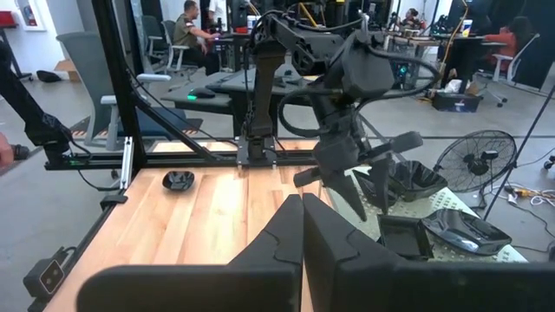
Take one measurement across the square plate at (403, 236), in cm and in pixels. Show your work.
Physical size ≈ 6.3 cm
Edge pixels: (380, 237), (427, 237)
Apparent size = 427 - 380 = 47 px
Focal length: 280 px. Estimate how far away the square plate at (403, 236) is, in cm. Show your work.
Depth = focal length · physical size / apparent size = 280 · 6.3 / 47 = 37.5 cm
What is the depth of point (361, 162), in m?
0.387
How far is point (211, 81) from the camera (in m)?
1.404
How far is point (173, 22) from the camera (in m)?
4.403
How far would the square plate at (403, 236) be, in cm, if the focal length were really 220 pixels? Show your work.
Depth = focal length · physical size / apparent size = 220 · 6.3 / 47 = 29.5 cm
